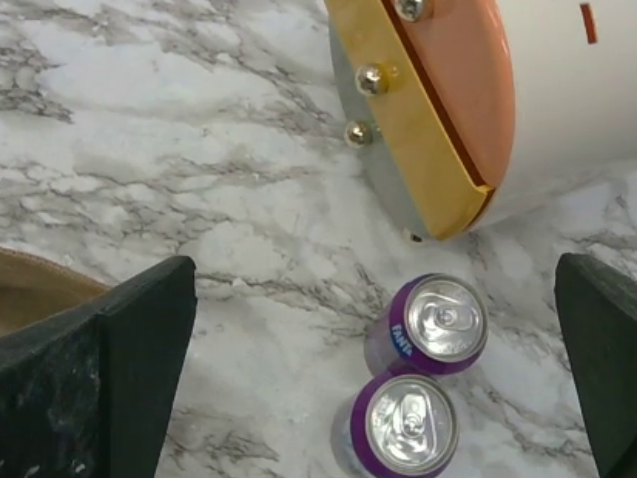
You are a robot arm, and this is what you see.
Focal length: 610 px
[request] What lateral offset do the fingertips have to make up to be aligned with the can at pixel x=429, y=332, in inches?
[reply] right: 1
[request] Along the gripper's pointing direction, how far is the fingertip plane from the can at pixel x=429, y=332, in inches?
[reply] 3
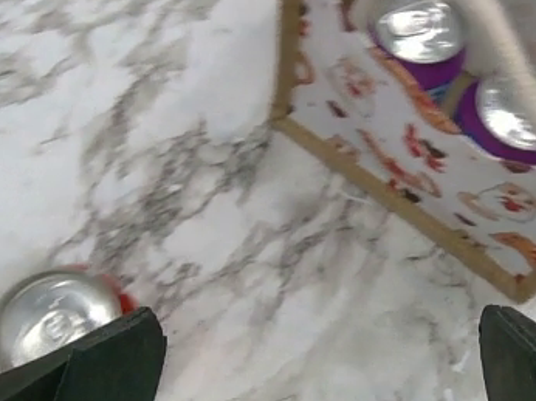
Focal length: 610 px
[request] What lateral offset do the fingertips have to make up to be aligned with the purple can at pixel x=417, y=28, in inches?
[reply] right: 2
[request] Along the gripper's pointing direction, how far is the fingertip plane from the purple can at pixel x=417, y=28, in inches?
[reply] 9
